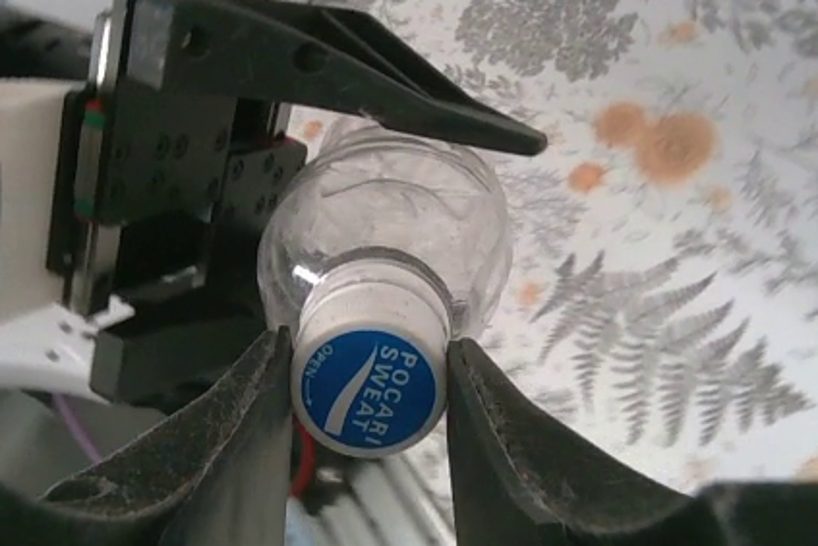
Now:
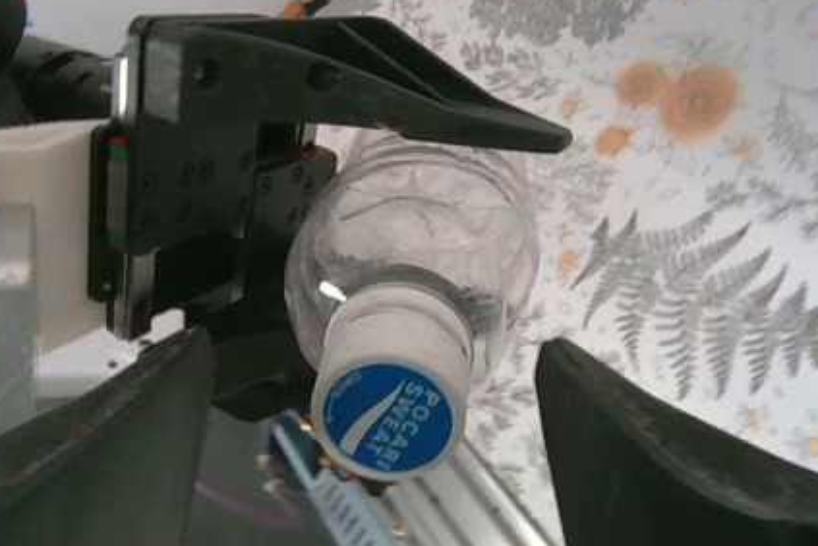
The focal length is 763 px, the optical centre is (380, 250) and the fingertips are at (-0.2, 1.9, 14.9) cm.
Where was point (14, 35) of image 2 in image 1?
out of view
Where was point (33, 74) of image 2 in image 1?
[0, 37]
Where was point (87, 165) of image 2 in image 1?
[58, 129]
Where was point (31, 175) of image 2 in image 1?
[0, 131]
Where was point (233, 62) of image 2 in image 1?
[222, 33]
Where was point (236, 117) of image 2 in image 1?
[221, 89]
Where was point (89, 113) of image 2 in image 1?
[63, 76]
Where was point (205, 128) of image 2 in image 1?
[187, 99]
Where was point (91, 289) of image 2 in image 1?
[50, 260]
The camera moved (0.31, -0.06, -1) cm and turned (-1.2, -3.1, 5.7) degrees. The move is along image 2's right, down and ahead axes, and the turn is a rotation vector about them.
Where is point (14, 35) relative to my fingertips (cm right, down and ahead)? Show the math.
Match in image 1: out of view, so can't triangulate
Depth: about 23.4 cm
Right of the camera = (x - centre x) * depth / focal length = (14 - 380) * 23.4 / 763 = -11.2 cm
Down from the camera = (y - centre y) * depth / focal length = (35 - 250) * 23.4 / 763 = -6.6 cm
From the fingertips = (right, down, depth) - fingertips = (-11.2, -6.6, 23.4) - (-0.2, 1.9, 14.9) = (-11.0, -8.5, 8.5) cm
Would closing now pinch that exact spot? no
